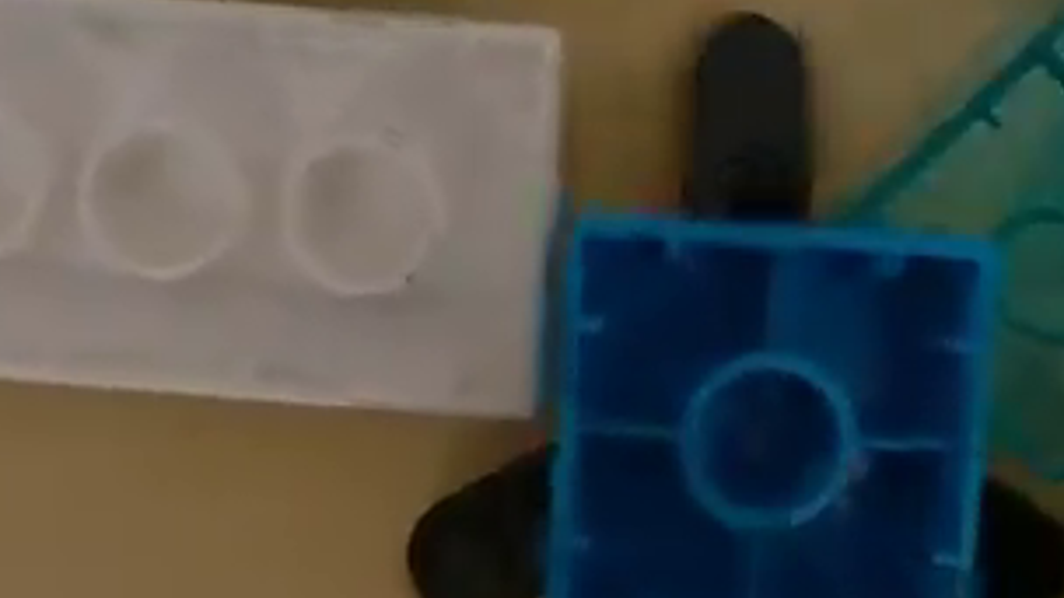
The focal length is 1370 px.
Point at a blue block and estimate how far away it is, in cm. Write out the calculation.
Pixel: (775, 386)
Endpoints: (562, 429), (981, 450)
Apparent size = √((981 − 562)² + (450 − 429)²) = 420 px
Actual size ≈ 3.1 cm
Distance from the camera = focal length × actual size ÷ apparent size = 1370 × 3.1 ÷ 420 = 10.1 cm
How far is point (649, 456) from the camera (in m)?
0.103
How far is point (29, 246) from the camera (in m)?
0.112
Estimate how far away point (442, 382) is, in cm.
11.6
